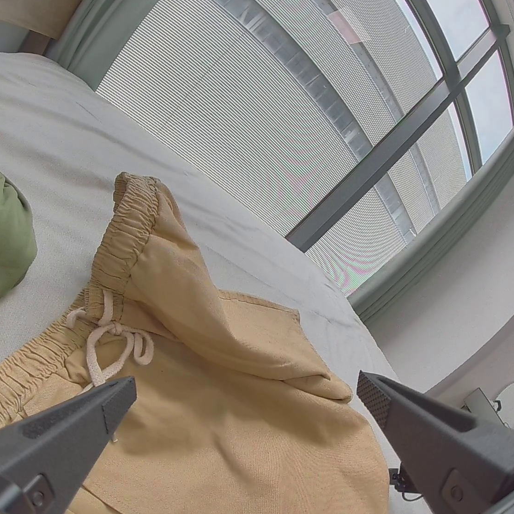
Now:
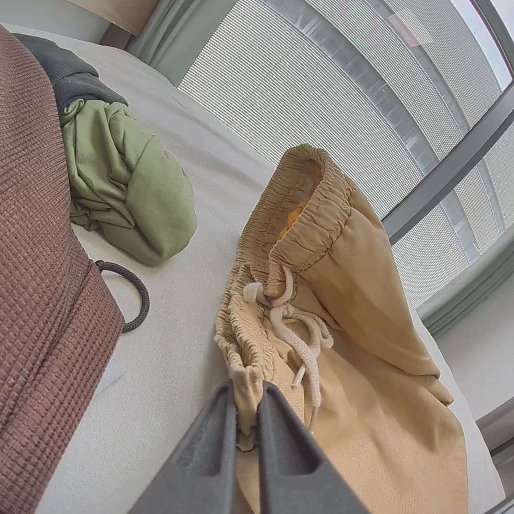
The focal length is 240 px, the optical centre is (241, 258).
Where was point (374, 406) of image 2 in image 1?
[223, 413]
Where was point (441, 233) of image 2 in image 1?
[377, 218]
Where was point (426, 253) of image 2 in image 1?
[361, 240]
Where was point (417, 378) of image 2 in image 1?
[288, 382]
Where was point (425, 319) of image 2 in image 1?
[359, 304]
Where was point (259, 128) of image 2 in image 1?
[184, 127]
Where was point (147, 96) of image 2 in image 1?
[43, 113]
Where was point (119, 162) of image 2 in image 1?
out of view
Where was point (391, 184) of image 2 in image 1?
[321, 176]
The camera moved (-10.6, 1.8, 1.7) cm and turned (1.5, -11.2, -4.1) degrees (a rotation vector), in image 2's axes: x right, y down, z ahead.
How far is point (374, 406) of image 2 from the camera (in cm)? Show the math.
Match in image 1: (223, 413)
Lens distortion: too large to triangulate
Depth by eye ≈ 16.8 cm
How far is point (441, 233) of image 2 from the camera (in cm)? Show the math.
Match in image 1: (377, 218)
Lens distortion: too large to triangulate
Depth by eye ≈ 125.8 cm
